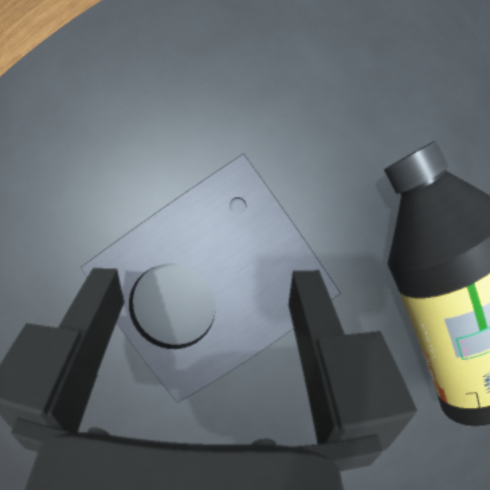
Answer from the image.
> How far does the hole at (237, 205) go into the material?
0.005 m.
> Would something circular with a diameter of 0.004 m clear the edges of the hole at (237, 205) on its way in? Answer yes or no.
Yes.
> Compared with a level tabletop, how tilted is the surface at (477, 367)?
46 degrees.
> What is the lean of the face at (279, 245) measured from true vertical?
90 degrees.
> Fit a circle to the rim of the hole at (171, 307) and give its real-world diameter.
0.043 m.
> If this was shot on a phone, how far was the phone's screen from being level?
4 degrees.
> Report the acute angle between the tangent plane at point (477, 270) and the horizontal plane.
26 degrees.
